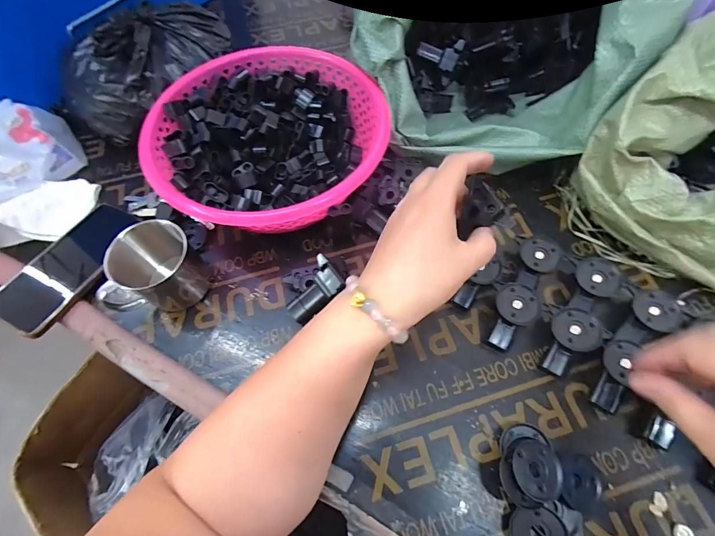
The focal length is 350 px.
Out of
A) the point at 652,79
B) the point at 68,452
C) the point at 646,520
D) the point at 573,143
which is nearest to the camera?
the point at 646,520

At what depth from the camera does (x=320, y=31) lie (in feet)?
2.02

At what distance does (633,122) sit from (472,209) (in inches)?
7.79

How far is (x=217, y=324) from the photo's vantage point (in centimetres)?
37.5

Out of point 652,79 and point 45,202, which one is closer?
point 652,79

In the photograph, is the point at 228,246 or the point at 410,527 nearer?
the point at 410,527

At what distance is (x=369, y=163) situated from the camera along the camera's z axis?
0.35 meters

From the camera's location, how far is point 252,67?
440 millimetres

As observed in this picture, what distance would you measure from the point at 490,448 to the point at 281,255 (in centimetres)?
29.4

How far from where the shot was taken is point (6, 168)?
0.43 metres

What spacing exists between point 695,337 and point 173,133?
499 mm

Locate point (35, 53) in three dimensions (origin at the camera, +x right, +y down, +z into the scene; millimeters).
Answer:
(-645, -429, 699)

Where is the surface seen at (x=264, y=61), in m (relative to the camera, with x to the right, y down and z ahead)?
(-0.118, -0.261, 0.442)

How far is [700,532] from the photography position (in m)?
0.28

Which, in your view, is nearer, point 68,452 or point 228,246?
point 228,246

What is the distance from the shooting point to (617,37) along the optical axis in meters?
0.35

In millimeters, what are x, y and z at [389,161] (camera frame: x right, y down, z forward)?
(40, -134, 441)

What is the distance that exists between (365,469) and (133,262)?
1.005 ft

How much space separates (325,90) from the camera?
0.43 metres

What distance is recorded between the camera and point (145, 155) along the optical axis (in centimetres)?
35.6

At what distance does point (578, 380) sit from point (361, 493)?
0.753 feet

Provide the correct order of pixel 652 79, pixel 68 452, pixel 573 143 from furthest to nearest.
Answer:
pixel 68 452, pixel 573 143, pixel 652 79

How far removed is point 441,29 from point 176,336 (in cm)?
52.7
